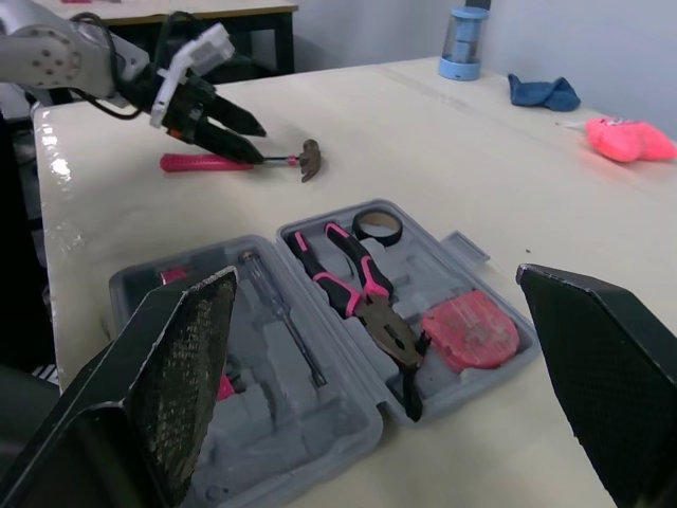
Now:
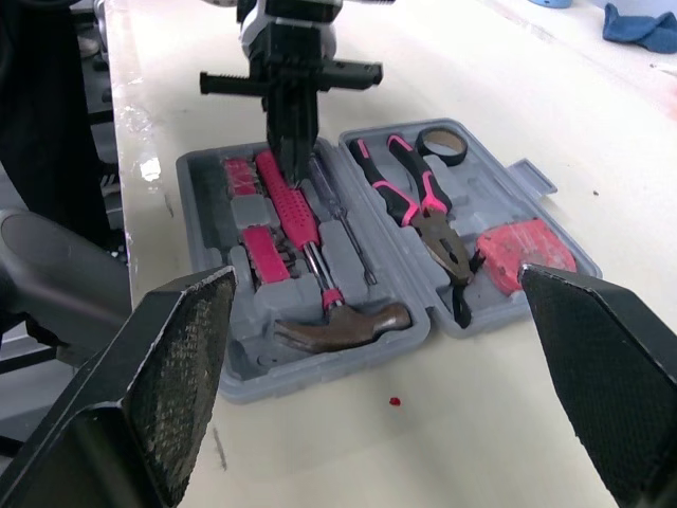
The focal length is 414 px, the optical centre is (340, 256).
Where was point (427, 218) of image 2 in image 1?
[370, 305]
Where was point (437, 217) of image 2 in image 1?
[379, 302]
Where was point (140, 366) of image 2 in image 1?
on the gripper
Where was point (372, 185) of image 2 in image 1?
[313, 279]
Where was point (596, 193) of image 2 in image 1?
[528, 251]
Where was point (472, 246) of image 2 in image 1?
[417, 326]
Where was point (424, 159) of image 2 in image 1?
[362, 243]
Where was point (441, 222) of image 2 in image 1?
[384, 308]
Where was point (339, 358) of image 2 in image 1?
[292, 477]
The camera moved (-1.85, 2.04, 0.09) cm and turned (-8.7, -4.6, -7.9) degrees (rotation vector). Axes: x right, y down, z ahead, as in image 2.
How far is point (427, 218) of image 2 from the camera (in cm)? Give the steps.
Same point in image 1: (370, 305)
Lens distortion: small
With the camera's turn undone = (370, 305) rotated by (8.7, 4.6, 7.9) degrees = (401, 248)
Shift in y = 248 − 218 = 30 px
Pixels from centre = 248 − 256 = -8 px
Depth = (focal length × move down − pixels from centre × move ahead) / shift = (414 × 2.04 − (-8) × 0.09) / 30 = (844.56 − (-0.72)) / 30 = 845.28 / 30 = 28.2 cm
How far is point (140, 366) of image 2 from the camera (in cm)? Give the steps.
Same point in image 1: it moves with the camera, so can't triangulate
Estimated depth ≈ 5.7 cm
